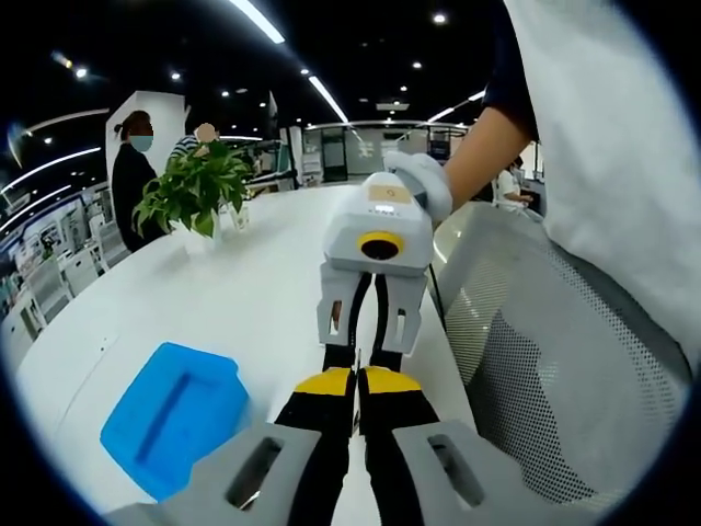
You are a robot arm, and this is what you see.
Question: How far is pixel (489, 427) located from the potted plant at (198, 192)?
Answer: That's roughly 67.6cm.

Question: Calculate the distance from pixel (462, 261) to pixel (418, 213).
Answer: Estimated: 23.3cm.

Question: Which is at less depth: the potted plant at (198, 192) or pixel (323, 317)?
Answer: That would be pixel (323, 317).

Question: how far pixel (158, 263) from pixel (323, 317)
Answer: Around 74.4cm.

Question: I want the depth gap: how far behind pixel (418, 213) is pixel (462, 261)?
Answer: Approximately 19.5cm.

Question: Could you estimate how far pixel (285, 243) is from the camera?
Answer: 60.2cm, roughly.

